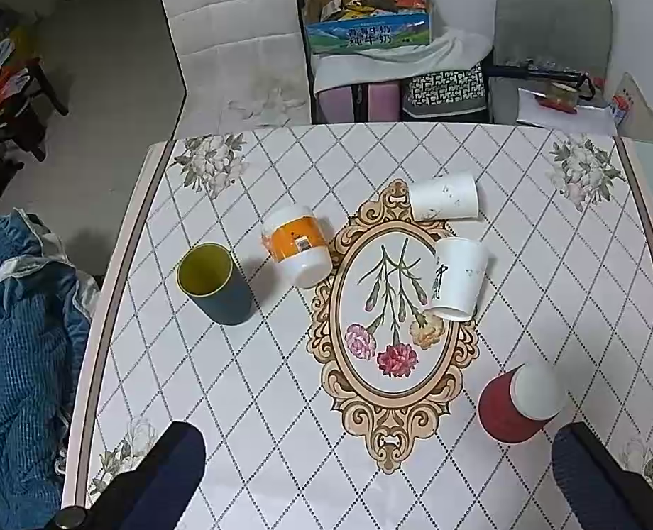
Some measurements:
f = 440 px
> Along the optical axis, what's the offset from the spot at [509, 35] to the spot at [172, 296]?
-520 mm
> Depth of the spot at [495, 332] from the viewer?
509 mm
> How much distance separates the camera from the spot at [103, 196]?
1705 mm
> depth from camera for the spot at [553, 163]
628 mm
